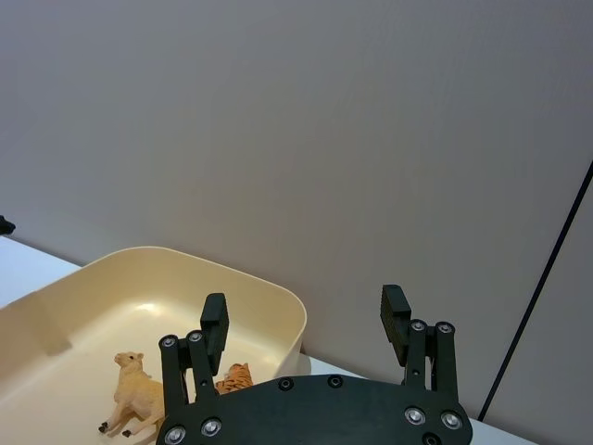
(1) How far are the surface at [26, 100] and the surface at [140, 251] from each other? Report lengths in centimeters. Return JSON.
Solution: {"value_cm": 22.5}
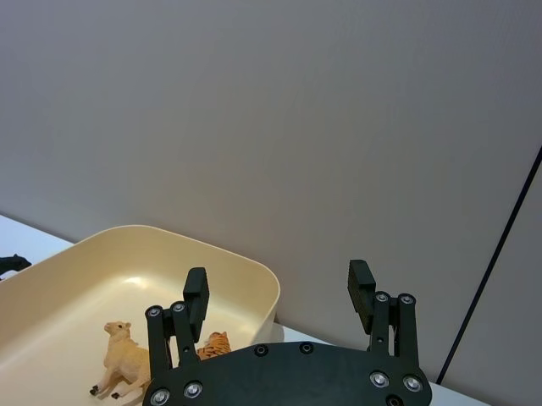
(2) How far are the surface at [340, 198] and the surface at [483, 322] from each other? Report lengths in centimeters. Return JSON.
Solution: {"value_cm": 17.1}
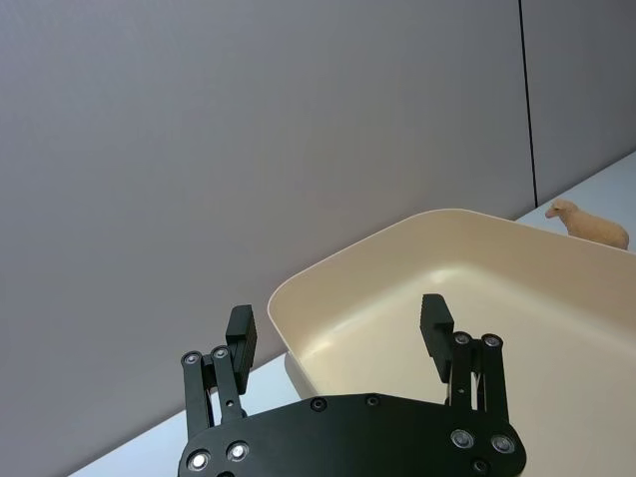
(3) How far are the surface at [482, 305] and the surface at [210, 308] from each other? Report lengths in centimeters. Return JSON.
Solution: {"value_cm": 26.8}
